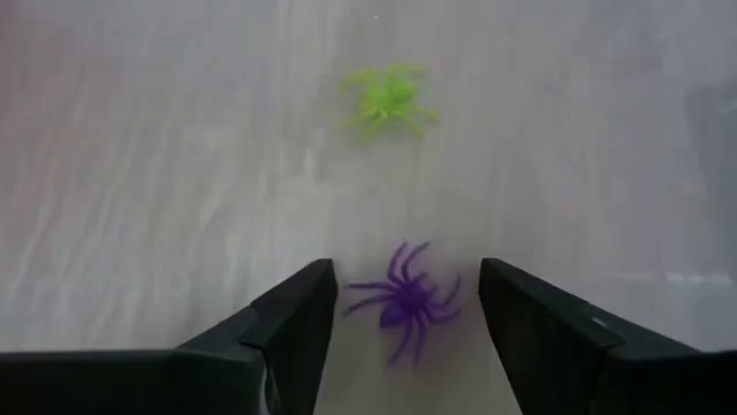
Input: In the gripper frame, what is the left/right and up/down move toward the light green spider @ <386, 99>? Use a full sentence.
Output: The lateral and vertical move bringing the gripper in line with the light green spider @ <386, 99> is 0.2 in left and 1.9 in up.
Input: What's the offset between my fingertips and the purple spider @ <404, 301>, per axis of my own frame? Use a full sentence.
Output: Relative to the gripper's fingertips, the purple spider @ <404, 301> is positioned 0.0 in left, 0.2 in down and 0.3 in back.
Input: gripper pushed 0.65 in where it points... still short of the light green spider @ <386, 99>?
Output: Yes
